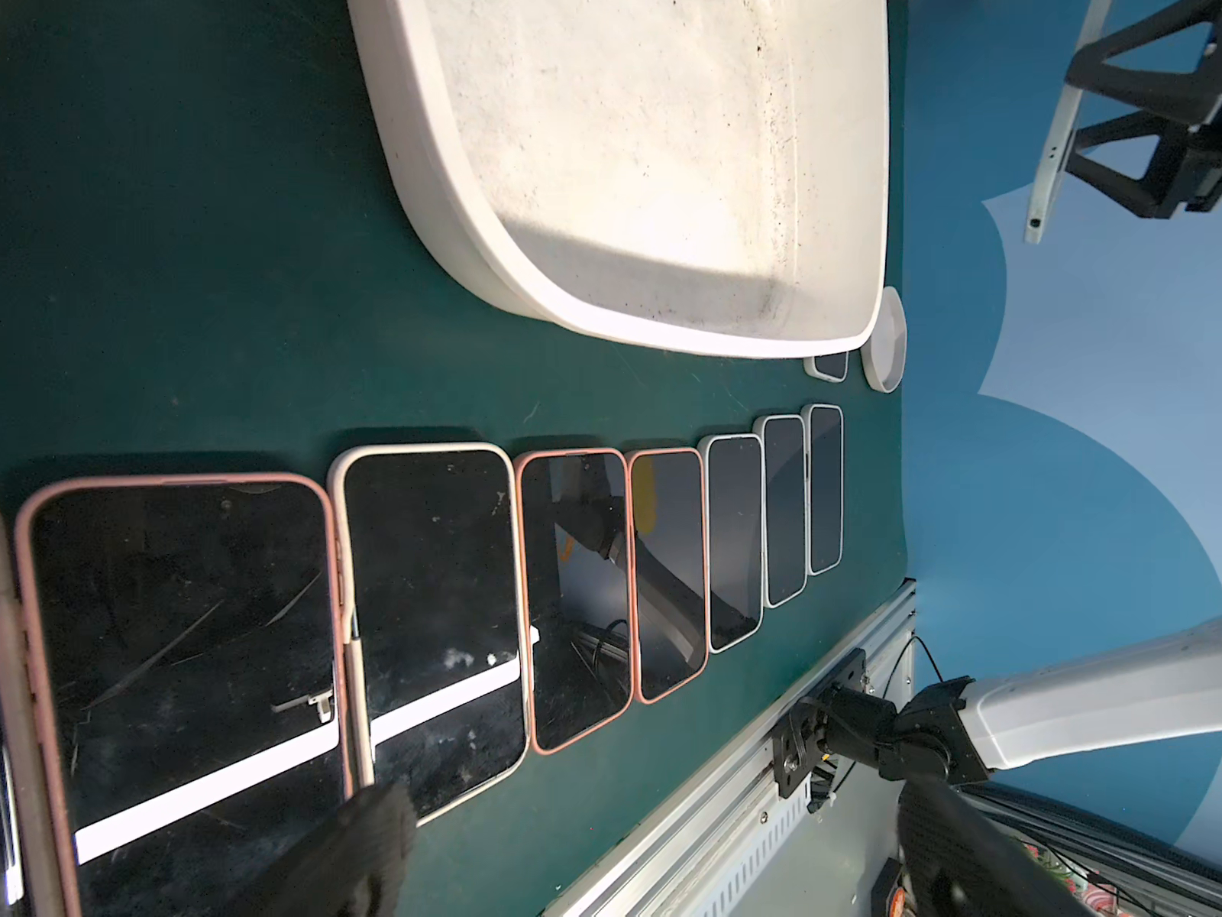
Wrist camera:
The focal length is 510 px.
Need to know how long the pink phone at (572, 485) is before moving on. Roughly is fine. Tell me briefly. I'd guess 15 centimeters.
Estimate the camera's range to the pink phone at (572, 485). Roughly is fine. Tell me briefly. Close to 27 centimeters.
